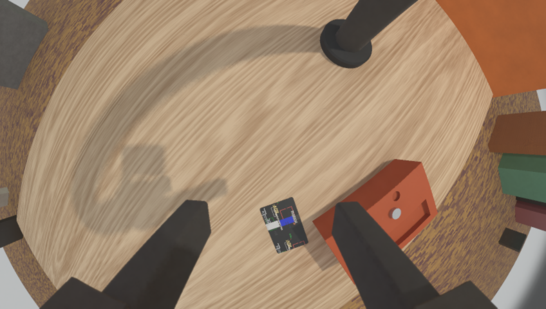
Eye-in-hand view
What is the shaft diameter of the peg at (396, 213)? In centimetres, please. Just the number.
1.6
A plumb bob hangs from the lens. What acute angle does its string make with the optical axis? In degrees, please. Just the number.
4
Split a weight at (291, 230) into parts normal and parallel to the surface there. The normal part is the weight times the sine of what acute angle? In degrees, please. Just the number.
90
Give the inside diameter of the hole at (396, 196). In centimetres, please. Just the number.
1.4
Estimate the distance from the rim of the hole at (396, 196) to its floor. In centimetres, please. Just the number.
0.6
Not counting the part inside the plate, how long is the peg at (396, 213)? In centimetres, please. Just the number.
0.7
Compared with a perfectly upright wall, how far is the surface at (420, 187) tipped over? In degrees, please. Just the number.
90
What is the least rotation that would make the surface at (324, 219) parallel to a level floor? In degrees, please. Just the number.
90
